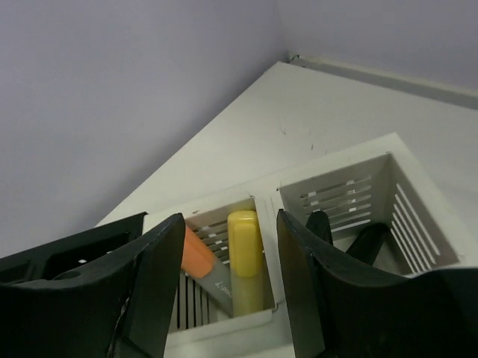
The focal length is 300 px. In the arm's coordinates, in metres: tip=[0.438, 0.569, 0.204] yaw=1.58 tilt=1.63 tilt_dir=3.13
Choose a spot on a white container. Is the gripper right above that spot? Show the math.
White container: pixel (372, 182)
Spot straight below the gripper: (265, 277)
Gap right in the image ≈ 0.082 m
Gap up in the image ≈ 0.045 m
Image right, in the arm's axes = (cos(yaw), sin(yaw)) = (cos(1.58), sin(1.58)) = (-0.009, 1.000)
Image up, in the arm's axes = (-sin(yaw), cos(yaw)) = (-1.000, -0.009)
Move = gap right × image right + gap up × image up = 0.082 × (-0.009, 1.000) + 0.045 × (-1.000, -0.009) = (-0.046, 0.082) m
New position = tip + move = (0.438, 0.569) + (-0.046, 0.082) = (0.392, 0.651) m
Length of the move = √((-0.046)² + 0.082²) = 0.094 m
Lined up (within 0.02 m)? 0.094 ≥ 0.02, so no
